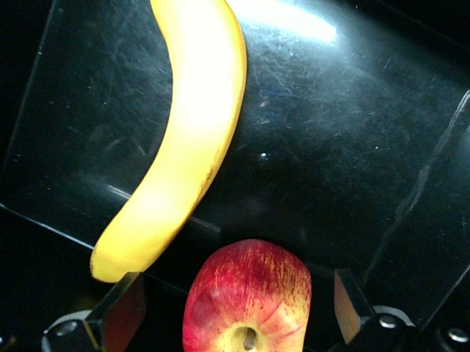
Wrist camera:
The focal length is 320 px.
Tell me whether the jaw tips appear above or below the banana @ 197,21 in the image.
below
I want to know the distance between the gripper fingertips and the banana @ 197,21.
12.7 centimeters
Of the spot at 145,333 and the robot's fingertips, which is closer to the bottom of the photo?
the spot at 145,333
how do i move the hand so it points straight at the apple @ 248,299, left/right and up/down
0.4 centimeters right / 0.3 centimeters down
